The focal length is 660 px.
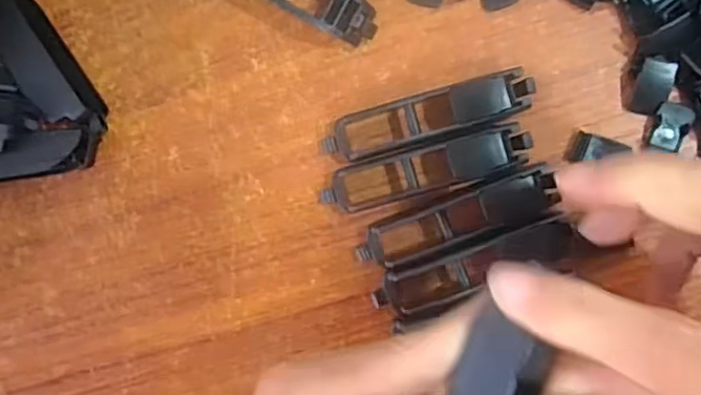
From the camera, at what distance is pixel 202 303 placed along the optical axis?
260 mm

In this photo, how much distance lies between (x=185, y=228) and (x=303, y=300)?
0.055 metres

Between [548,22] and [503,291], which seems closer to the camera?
[503,291]

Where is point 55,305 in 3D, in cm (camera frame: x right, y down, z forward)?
(-12.0, 4.4, 26.7)

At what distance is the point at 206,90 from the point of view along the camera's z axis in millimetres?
255

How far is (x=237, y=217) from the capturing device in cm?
25.7

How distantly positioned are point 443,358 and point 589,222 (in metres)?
0.056

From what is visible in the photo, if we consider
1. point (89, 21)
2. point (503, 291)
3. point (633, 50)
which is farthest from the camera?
point (89, 21)

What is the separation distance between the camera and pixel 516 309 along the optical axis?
0.512 ft

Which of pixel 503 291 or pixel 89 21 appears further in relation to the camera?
pixel 89 21

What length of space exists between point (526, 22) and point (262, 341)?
15.7 centimetres

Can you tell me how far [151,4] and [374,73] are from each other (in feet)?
0.300

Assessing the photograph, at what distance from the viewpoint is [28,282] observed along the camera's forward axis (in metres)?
0.267

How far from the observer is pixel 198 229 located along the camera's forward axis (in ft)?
0.850

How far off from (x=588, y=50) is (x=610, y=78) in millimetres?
13

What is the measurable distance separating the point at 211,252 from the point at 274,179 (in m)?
0.039

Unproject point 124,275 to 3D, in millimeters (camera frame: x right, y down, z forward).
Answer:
(-91, 31, 263)

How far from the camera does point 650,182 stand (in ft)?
0.494

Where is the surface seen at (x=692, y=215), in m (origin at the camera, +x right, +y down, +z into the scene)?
(0.076, 0.004, 0.145)

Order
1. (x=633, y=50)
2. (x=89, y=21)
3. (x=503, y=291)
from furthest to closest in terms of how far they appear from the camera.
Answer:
(x=89, y=21) > (x=633, y=50) > (x=503, y=291)

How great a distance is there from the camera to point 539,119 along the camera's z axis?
0.242 m

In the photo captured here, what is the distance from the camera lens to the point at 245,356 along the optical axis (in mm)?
259
